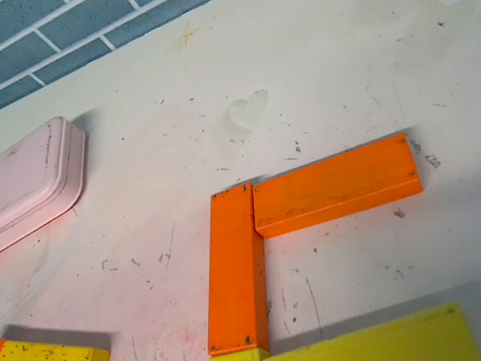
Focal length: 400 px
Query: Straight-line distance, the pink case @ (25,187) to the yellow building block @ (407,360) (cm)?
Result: roughly 31.0 centimeters
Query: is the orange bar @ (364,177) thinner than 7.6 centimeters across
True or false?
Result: true
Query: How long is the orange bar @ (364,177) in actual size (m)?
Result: roughly 0.088 meters
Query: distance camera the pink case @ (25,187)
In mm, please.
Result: roughly 333 millimeters
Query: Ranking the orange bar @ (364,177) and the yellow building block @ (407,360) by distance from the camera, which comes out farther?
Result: the orange bar
